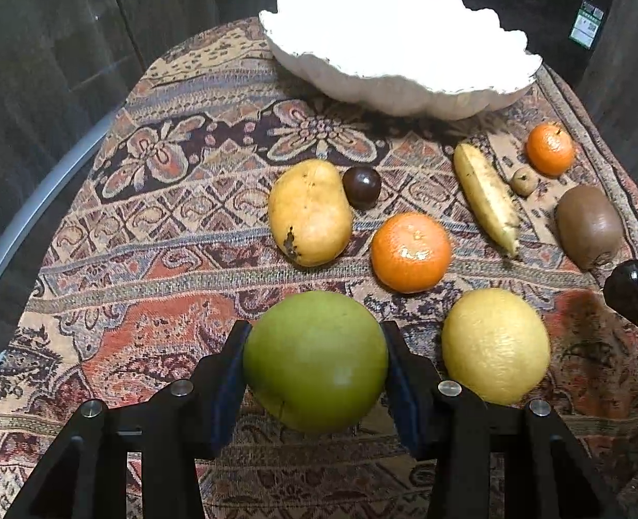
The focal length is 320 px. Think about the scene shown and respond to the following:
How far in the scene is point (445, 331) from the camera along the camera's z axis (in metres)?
0.144

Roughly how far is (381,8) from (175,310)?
0.416 metres

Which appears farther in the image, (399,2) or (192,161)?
(399,2)

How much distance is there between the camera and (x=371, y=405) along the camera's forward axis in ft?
0.298

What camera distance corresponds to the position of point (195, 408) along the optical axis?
0.070m

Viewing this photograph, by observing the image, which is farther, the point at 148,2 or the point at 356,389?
the point at 148,2

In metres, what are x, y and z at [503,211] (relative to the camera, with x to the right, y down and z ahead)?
(0.119, -0.030, 0.179)

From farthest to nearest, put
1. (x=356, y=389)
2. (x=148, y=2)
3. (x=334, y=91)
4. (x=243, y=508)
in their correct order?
(x=148, y=2), (x=334, y=91), (x=243, y=508), (x=356, y=389)

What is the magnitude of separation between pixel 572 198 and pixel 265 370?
228 mm

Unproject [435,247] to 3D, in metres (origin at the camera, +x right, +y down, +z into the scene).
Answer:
(0.062, -0.006, 0.160)

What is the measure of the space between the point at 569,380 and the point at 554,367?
17mm

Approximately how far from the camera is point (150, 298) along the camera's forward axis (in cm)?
18.4

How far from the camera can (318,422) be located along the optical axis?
0.084 metres

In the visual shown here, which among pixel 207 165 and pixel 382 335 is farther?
pixel 207 165

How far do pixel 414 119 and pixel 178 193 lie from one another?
0.689ft

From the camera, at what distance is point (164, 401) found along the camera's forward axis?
0.067 m

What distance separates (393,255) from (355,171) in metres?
0.071

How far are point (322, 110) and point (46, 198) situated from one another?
1.335 feet

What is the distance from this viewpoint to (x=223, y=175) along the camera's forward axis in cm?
22.6

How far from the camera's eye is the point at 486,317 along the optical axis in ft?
0.423

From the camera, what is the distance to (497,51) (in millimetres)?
258

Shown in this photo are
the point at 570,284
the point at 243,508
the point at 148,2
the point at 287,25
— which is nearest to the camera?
the point at 243,508

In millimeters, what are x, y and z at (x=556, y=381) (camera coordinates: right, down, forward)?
(149, 78, 147)
